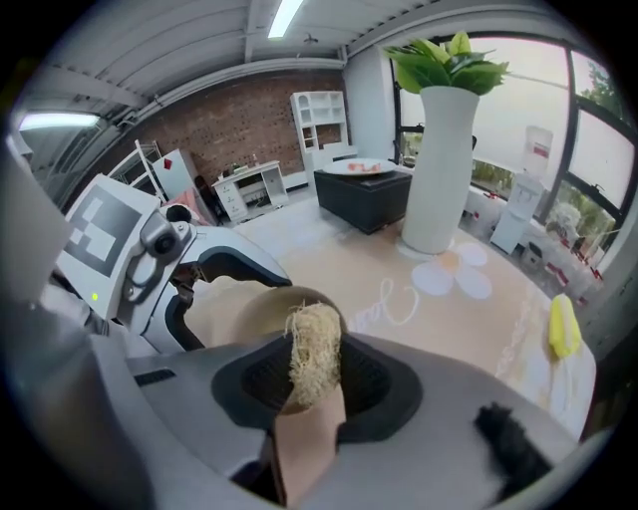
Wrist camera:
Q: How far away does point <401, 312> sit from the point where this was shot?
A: 16.2 centimetres
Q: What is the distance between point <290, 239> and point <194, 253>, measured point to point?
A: 19.9 centimetres
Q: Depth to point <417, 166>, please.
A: 17.3 centimetres
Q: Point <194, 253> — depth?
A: 11.1 centimetres
